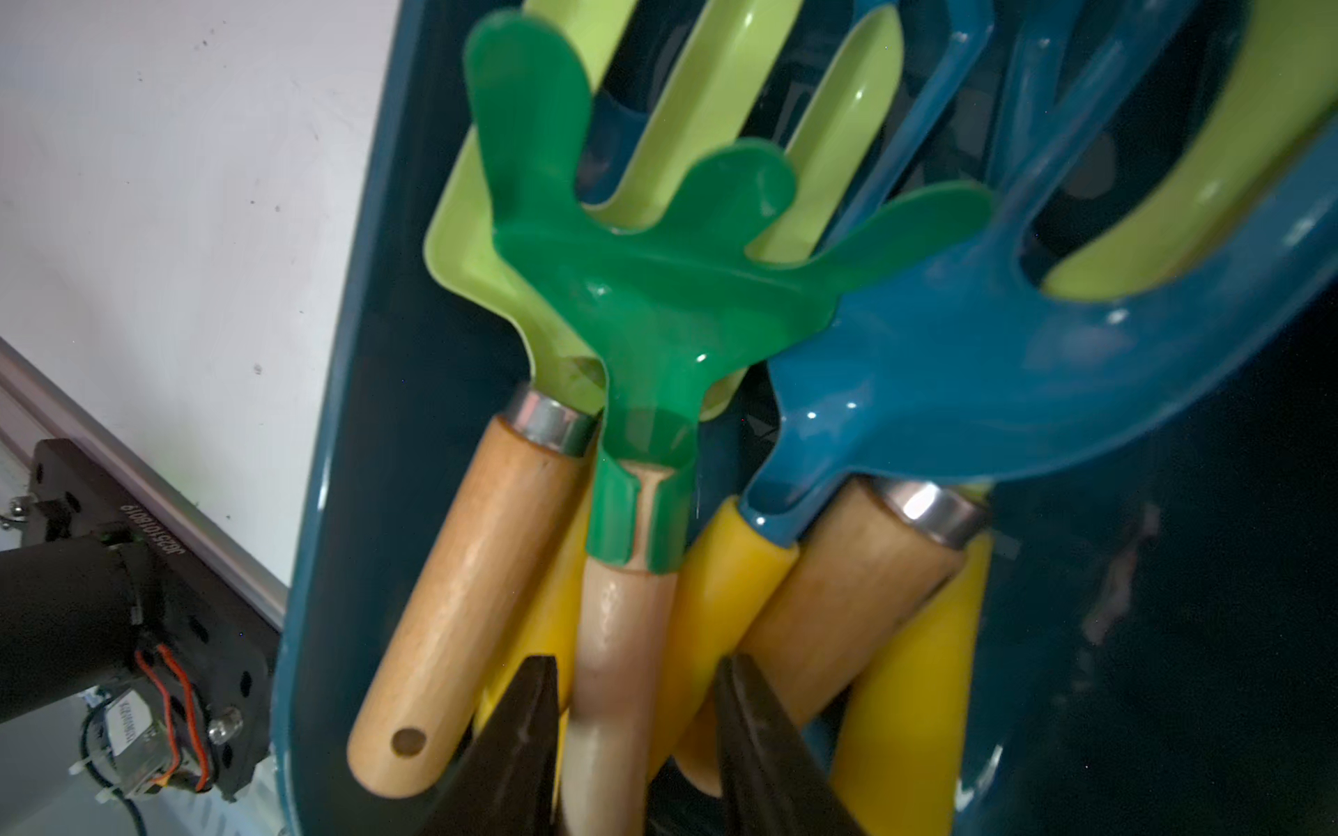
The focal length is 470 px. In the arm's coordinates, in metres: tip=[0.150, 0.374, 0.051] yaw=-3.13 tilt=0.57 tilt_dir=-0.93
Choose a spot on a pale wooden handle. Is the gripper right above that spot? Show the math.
Pale wooden handle: pixel (616, 651)
Spot straight below the gripper: (653, 684)
Gap right in the image ≈ -0.001 m
Gap up in the image ≈ 0.014 m
Image right, in the arm's axes = (cos(yaw), sin(yaw)) = (cos(-3.13), sin(-3.13)) = (-1.000, -0.012)
Image up, in the arm's axes = (-sin(yaw), cos(yaw)) = (0.012, -1.000)
Move = gap right · image right + gap up · image up = -0.001 · (-1.000, -0.012) + 0.014 · (0.012, -1.000) = (0.001, -0.014) m
Goal = tip + move = (0.150, 0.374) + (0.001, -0.014) = (0.151, 0.360) m
Length of the move = √(0.001² + (-0.014)²) = 0.014 m
Lined up (within 0.02 m)? 0.014 < 0.02, so yes
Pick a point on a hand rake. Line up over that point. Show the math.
Hand rake: pixel (651, 290)
Spot straight below the gripper: (653, 684)
Gap right in the image ≈ 0.002 m
Gap up in the image ≈ 0.073 m
Image right, in the arm's axes = (cos(yaw), sin(yaw)) = (cos(-3.13), sin(-3.13)) = (-1.000, -0.012)
Image up, in the arm's axes = (-sin(yaw), cos(yaw)) = (0.012, -1.000)
Move = gap right · image right + gap up · image up = 0.002 · (-1.000, -0.012) + 0.073 · (0.012, -1.000) = (-0.001, -0.073) m
Goal = tip + move = (0.150, 0.374) + (-0.001, -0.073) = (0.149, 0.301) m
Length of the move = √((-0.001)² + (-0.073)²) = 0.073 m
Lined up to begin with (within 0.02 m)? 0.073 ≥ 0.02, so no
